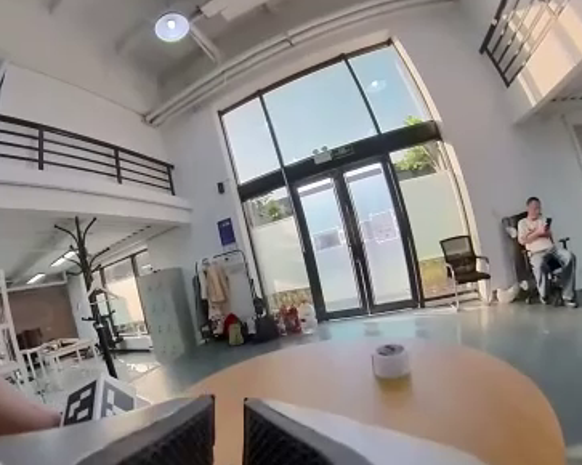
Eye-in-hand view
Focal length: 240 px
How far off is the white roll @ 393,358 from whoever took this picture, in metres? 0.618 metres
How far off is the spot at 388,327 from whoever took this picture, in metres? 3.095 metres
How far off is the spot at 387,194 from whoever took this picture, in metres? 3.946 metres
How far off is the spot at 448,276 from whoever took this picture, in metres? 3.400 metres
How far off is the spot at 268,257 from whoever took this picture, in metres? 4.285 metres
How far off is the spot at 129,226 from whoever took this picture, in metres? 4.071 metres
